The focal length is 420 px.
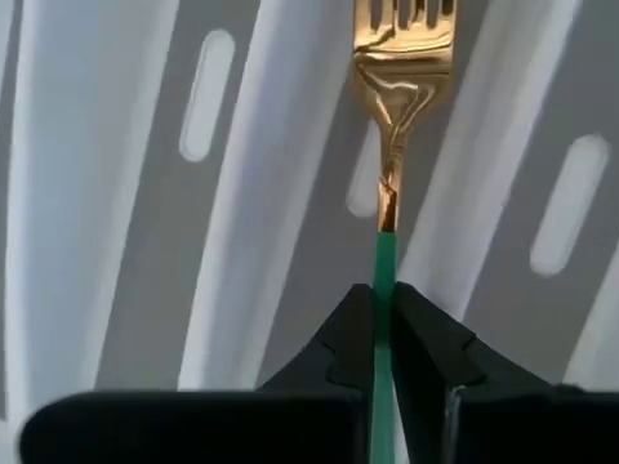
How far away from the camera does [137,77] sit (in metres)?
0.134

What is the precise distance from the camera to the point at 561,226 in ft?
0.386

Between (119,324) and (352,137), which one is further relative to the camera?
(119,324)

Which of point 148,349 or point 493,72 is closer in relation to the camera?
point 493,72

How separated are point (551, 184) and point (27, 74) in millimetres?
169

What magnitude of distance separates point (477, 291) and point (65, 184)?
140 millimetres

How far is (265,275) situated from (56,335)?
0.084 meters

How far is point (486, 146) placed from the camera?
11.8cm

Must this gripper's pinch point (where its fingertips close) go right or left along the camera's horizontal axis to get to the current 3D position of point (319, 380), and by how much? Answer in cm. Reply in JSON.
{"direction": "left", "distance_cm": 1.8}

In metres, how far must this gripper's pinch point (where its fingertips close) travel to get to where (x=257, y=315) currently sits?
0.049

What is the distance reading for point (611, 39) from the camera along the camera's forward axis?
108 mm

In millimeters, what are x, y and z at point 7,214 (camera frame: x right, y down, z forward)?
(-106, -6, 155)

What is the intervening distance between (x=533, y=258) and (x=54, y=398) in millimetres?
175

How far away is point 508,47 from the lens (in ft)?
0.370

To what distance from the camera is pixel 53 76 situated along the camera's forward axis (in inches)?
5.57

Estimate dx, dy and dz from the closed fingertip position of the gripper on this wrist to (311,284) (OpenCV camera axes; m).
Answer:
(-0.019, -0.002, 0.025)

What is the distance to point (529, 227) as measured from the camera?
0.392 ft

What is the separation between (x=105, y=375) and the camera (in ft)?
0.508

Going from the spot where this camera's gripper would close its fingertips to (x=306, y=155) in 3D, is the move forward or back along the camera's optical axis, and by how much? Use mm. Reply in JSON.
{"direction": "forward", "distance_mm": 20}

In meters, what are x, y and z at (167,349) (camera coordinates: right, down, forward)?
(-0.049, 0.041, 0.149)

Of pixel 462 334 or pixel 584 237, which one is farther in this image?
pixel 584 237

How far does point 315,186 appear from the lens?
0.129 meters

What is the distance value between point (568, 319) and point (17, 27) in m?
0.198

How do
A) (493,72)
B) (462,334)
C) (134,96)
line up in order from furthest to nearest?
(134,96) > (493,72) > (462,334)

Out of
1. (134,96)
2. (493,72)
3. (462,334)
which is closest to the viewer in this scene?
(462,334)

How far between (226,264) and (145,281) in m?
0.030

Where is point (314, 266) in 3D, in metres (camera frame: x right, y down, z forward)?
(0.002, 0.011, 0.132)
